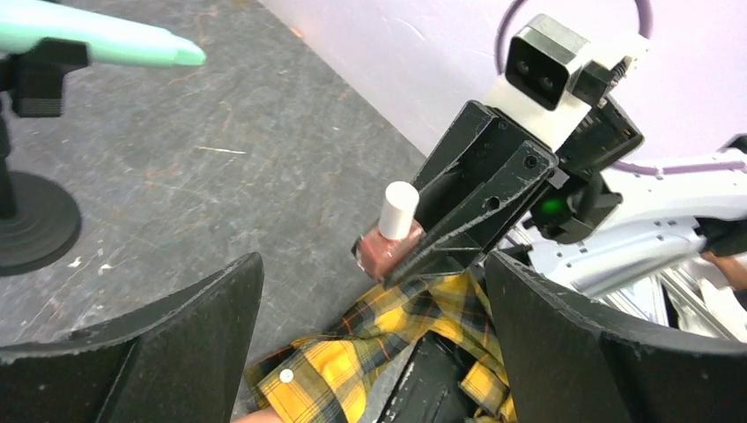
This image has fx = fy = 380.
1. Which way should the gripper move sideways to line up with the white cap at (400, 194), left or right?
right
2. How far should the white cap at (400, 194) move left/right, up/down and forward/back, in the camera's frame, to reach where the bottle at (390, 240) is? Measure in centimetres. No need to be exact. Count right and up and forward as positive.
(+0, -2, +2)
